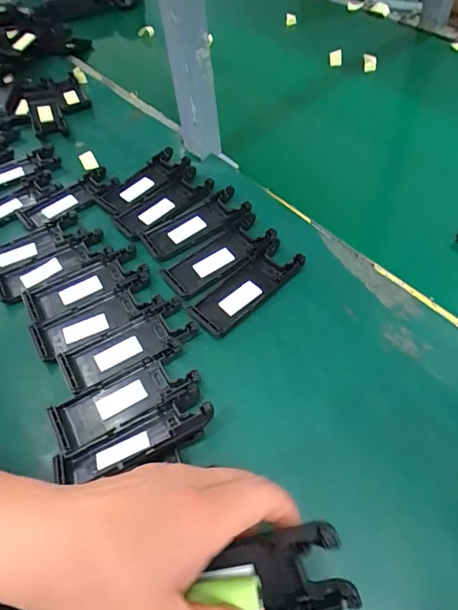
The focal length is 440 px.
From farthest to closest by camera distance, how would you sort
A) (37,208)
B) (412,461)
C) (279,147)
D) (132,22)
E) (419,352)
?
1. (132,22)
2. (279,147)
3. (37,208)
4. (419,352)
5. (412,461)

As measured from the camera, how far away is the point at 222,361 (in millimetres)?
336

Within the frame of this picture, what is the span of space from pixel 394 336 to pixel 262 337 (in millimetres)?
101

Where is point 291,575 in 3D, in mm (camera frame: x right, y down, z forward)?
(29, 126, 203)

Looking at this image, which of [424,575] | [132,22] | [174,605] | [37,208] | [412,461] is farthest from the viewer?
[132,22]

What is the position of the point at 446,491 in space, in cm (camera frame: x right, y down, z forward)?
(13.7, 11.8, 27.6)

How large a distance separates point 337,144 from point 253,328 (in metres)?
0.482

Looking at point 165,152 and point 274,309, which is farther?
point 165,152

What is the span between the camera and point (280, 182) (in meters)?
0.740

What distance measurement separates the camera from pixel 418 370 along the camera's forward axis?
1.039ft

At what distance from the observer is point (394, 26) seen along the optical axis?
0.684m

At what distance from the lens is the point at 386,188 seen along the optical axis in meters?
0.812

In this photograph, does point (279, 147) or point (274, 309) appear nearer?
point (274, 309)

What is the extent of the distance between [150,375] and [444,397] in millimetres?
213

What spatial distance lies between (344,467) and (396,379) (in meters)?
0.073

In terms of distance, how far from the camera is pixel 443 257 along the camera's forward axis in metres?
0.893

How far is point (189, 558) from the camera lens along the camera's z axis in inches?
6.85

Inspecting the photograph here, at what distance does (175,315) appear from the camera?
0.359 metres

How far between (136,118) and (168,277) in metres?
0.299

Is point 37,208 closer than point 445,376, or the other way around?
point 445,376

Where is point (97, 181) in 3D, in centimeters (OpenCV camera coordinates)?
(-14.1, -13.3, 46.8)

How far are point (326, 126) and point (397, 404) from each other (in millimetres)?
499

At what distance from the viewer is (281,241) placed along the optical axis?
38.8 centimetres
